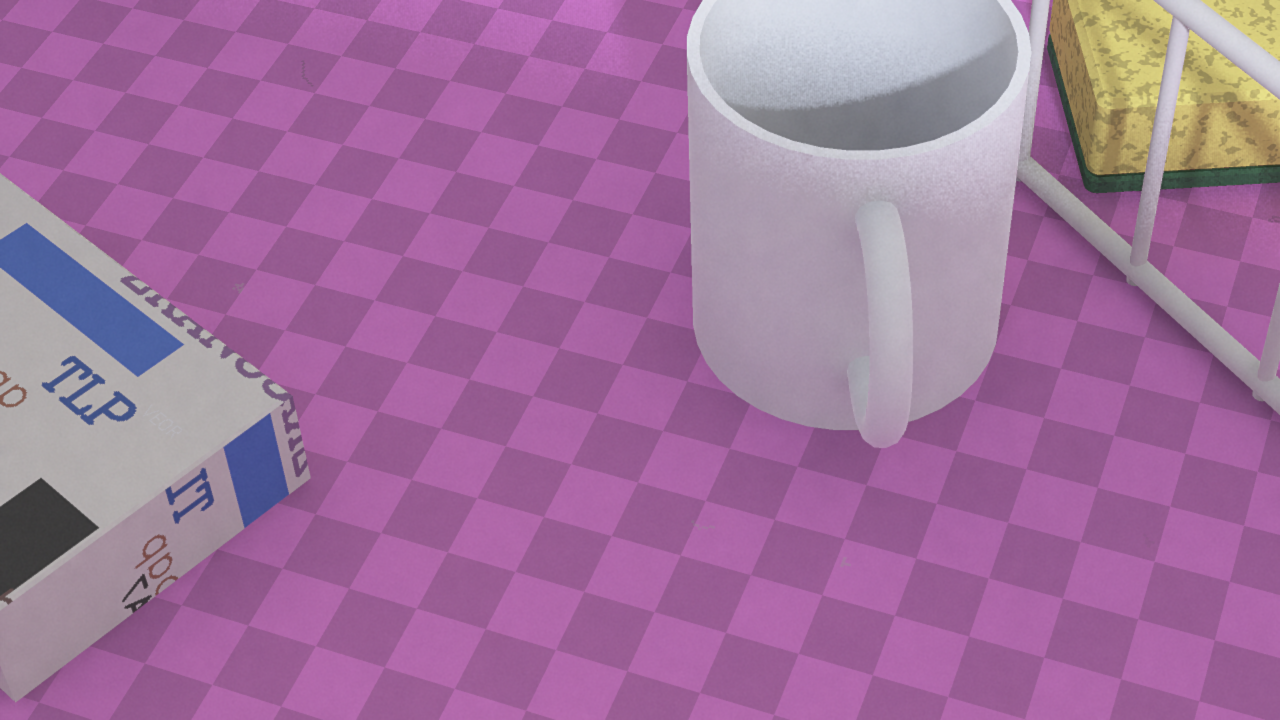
(1) Where along the depth axis is the mug near column 852, row 208, counting from the camera in inches? Digits only.
Solution: 20.2
(2) Where along the depth axis is the surface at column 834, row 144, counting from the camera in inches? Digits only.
Solution: 23.7
(3) Where along the depth axis is the surface at column 54, row 546, counting from the camera in inches? Digits only.
Solution: 20.1
(4) Where along the depth axis is the surface at column 199, row 532, counting from the camera in inches? Digits only.
Solution: 21.2
